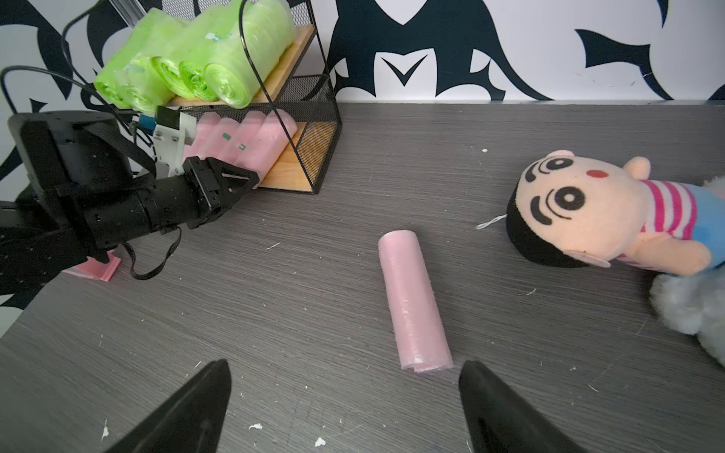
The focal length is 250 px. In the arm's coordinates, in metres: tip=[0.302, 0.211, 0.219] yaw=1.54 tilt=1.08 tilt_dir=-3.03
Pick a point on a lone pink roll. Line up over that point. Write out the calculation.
Lone pink roll: pixel (414, 301)
Spot straight below the gripper: (401, 399)
Offset right in the picture: about 0.026 m
Offset up in the picture: about 0.079 m
Picture right, in the arm's axes = (cos(yaw), sin(yaw)) = (cos(1.54), sin(1.54)) = (0.031, 1.000)
Picture up, in the arm's axes = (-sin(yaw), cos(yaw)) = (-1.000, 0.031)
Move = offset right * picture right + offset up * picture up = 0.026 * (0.031, 1.000) + 0.079 * (-1.000, 0.031) = (-0.078, 0.028) m
Goal = tip + move = (0.302, 0.211) + (-0.078, 0.028) = (0.224, 0.239) m
Length of the move = sqrt((-0.078)^2 + 0.028^2) = 0.083 m
Lined up before moving (within 0.02 m)? 0.083 >= 0.02, so no
